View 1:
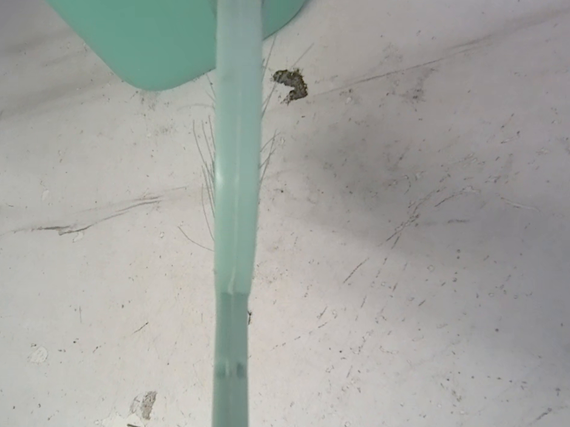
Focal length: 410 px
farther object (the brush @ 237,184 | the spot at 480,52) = the spot at 480,52
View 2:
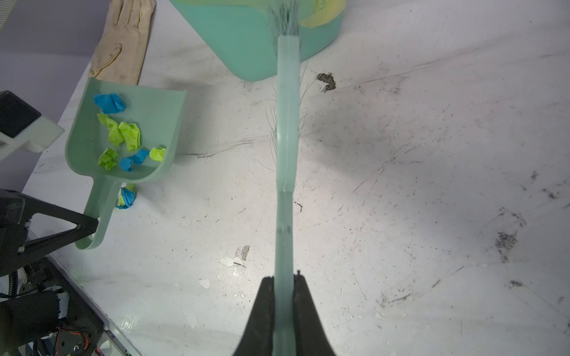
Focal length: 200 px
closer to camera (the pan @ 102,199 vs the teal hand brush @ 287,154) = the teal hand brush
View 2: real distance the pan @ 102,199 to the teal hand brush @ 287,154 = 27.8 centimeters
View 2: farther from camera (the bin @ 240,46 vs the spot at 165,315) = the spot at 165,315
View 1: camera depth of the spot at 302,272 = 27.9 centimeters
